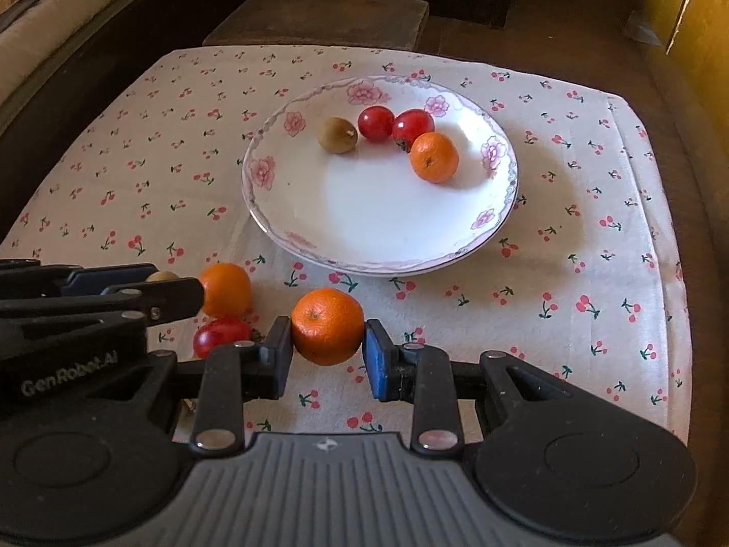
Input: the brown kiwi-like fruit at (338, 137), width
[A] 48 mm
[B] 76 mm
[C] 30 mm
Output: [C] 30 mm
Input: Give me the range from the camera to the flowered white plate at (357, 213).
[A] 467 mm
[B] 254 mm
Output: [B] 254 mm
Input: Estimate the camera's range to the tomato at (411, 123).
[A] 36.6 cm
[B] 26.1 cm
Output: [B] 26.1 cm
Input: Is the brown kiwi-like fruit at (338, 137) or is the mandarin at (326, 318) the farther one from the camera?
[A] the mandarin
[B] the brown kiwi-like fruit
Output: [B] the brown kiwi-like fruit
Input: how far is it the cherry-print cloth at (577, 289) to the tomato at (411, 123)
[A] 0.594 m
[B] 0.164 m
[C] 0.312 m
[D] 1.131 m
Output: [B] 0.164 m
